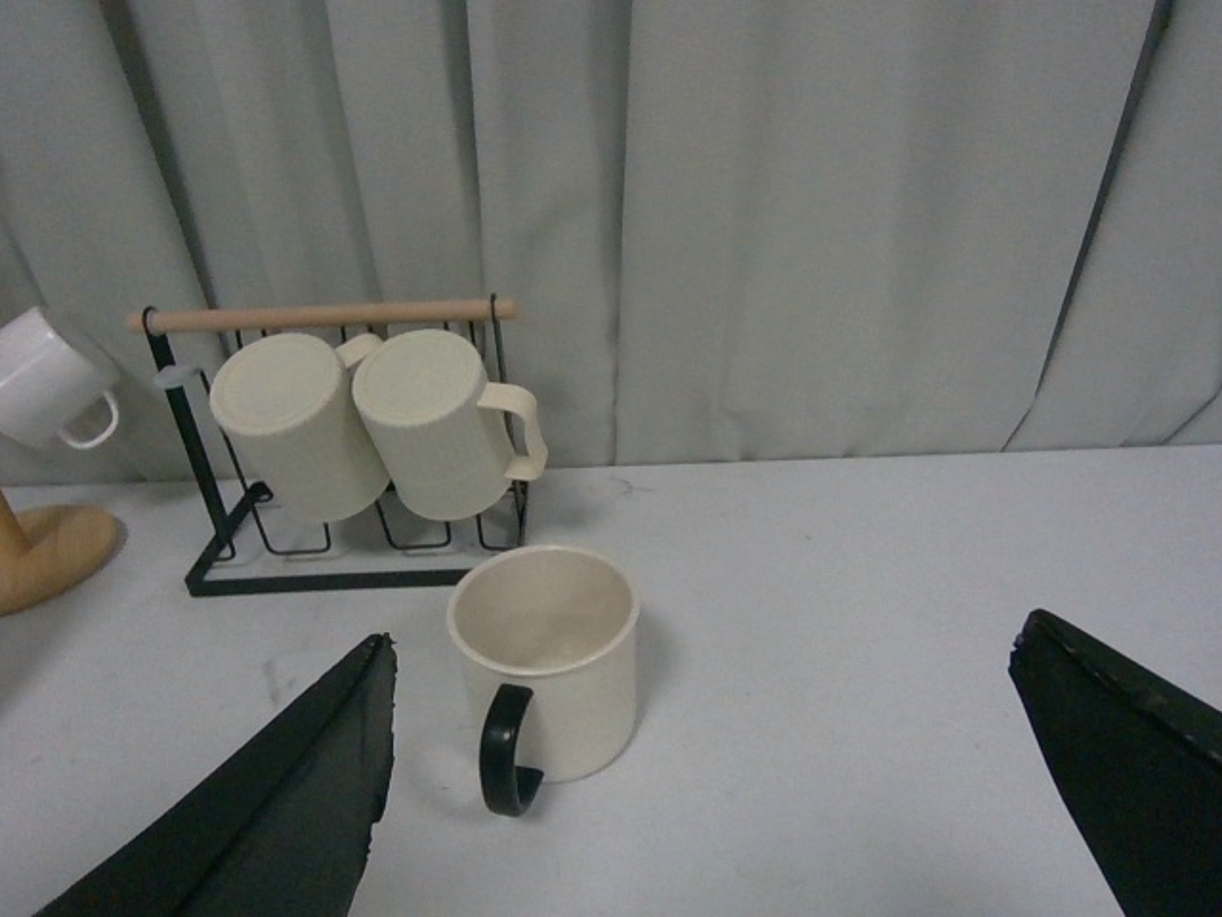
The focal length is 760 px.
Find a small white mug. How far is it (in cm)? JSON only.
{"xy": [281, 392], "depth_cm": 42.1}
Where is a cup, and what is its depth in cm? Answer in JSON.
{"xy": [541, 619], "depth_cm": 43.0}
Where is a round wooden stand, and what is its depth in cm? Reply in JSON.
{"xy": [52, 545], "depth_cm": 54.4}
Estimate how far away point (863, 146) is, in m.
0.481
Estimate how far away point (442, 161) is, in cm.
47.3
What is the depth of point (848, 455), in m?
0.637
